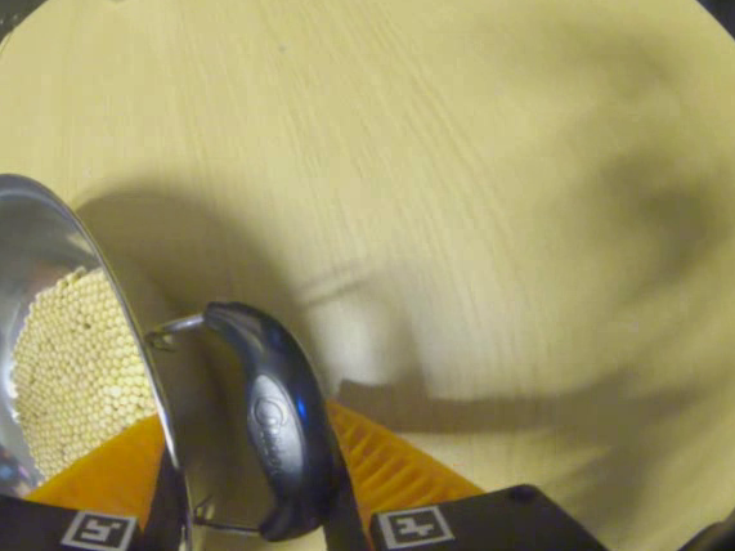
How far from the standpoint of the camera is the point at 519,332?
0.504 ft

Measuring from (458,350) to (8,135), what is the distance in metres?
0.424

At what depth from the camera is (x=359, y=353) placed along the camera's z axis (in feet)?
0.549

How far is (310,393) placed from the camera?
10.0 cm

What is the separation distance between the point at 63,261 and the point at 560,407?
25.6cm

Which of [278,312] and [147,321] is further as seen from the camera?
[278,312]

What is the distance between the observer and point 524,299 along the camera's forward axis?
15.5 centimetres

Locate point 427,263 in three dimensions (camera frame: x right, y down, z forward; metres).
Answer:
(0.024, -0.005, 0.166)

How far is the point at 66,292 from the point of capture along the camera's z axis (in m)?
0.194

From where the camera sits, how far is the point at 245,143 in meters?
0.193

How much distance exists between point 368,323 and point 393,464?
0.075 meters

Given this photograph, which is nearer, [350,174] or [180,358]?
[180,358]

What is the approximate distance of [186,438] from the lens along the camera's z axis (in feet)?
0.346

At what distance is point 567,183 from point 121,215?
0.232m

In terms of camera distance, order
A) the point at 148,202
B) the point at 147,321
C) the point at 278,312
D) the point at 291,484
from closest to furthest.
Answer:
the point at 291,484 → the point at 147,321 → the point at 278,312 → the point at 148,202

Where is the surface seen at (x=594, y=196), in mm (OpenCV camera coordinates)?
(97, -33, 152)

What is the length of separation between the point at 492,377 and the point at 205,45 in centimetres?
26.1

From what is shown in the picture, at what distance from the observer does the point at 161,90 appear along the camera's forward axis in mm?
214

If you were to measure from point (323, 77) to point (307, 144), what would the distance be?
0.143ft

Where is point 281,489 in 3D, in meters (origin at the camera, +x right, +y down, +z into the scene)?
(-0.017, 0.062, 0.092)

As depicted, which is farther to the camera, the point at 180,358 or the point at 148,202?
the point at 148,202

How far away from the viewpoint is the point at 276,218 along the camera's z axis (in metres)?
0.183

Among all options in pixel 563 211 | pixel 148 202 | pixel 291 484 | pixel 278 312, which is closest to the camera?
pixel 291 484
